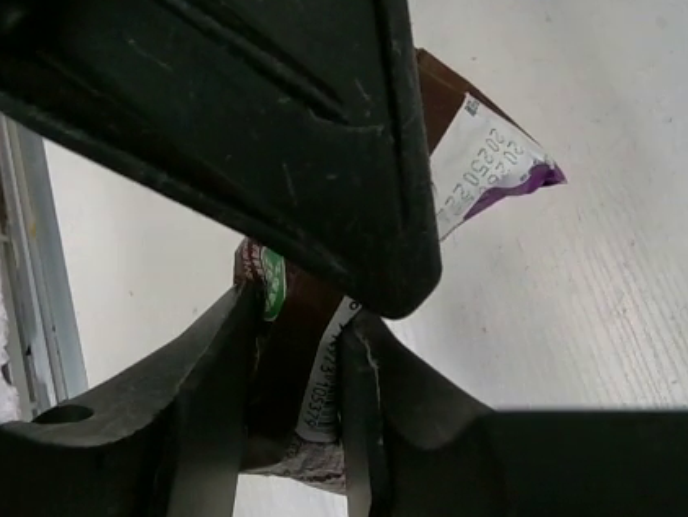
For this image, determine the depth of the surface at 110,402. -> About 8.0 centimeters.
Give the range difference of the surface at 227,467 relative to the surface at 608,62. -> Looks like -15.2 centimeters.
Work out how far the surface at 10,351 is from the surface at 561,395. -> ~27.9 centimeters
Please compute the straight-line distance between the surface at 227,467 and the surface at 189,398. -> It comes to 3.3 centimeters.
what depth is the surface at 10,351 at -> Somewhere near 34.0 centimeters.
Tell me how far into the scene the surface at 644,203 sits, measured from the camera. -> The surface at 644,203 sits about 25.2 centimeters away.
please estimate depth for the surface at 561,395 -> Maybe 25.5 centimeters.
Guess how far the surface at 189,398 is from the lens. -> That's 8.2 centimeters.
